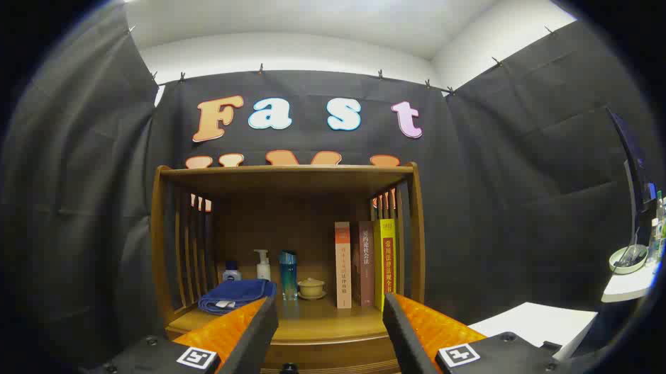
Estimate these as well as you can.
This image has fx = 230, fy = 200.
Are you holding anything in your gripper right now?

No, nothing can be seen held between my gripper's fingers.

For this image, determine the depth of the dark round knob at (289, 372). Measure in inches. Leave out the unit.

12.0

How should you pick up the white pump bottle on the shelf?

Grip its body, avoiding the pump.

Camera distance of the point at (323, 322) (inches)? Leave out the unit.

18.6

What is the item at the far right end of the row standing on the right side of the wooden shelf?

It is a thick book with a yellow spine.

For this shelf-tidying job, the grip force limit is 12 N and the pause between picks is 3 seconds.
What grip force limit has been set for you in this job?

The grip force limit is 12 N.

